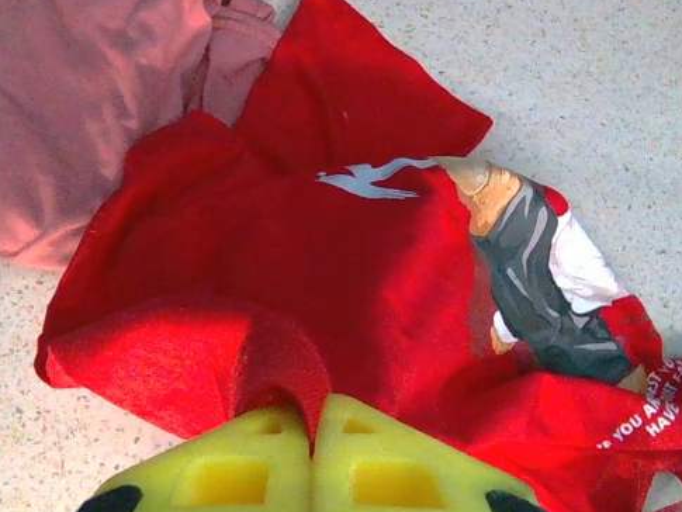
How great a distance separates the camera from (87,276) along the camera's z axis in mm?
265

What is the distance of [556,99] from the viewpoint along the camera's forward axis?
45.1cm

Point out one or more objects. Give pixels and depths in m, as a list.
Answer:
- pink t-shirt [9, 75]: 0.297 m

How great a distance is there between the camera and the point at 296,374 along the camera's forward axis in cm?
8.6

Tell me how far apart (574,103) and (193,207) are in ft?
1.102

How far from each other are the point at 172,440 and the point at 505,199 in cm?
24.6

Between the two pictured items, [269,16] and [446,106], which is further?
[446,106]

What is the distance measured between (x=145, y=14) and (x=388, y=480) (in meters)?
0.326

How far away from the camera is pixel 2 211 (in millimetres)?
285

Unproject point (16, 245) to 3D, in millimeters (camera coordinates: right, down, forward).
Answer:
(-182, -6, 294)

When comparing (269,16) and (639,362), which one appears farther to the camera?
(639,362)

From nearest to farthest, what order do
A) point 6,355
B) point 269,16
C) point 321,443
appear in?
point 321,443, point 6,355, point 269,16

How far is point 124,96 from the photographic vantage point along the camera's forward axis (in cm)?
31.5

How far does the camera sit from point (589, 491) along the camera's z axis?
38.5 cm

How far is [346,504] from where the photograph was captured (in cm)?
6.2

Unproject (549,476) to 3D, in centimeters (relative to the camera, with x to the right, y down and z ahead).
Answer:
(13.6, 14.4, 37.4)

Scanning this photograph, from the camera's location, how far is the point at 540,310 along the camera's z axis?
0.361 metres

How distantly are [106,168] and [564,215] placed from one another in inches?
10.76
